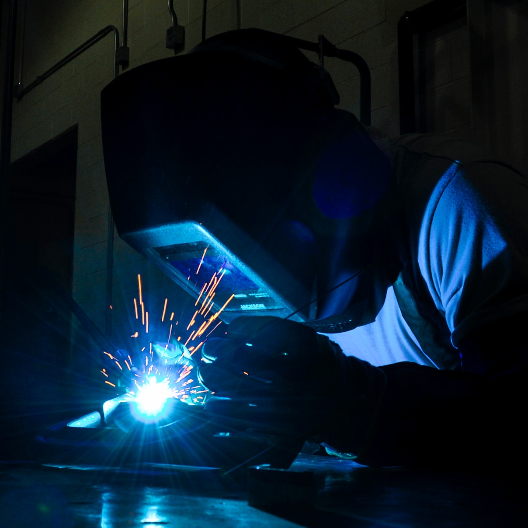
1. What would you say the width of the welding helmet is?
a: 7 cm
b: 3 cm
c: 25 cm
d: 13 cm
c
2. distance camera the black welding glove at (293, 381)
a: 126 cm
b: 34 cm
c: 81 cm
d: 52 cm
c
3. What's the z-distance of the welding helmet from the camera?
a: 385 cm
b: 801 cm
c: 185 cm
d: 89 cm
d
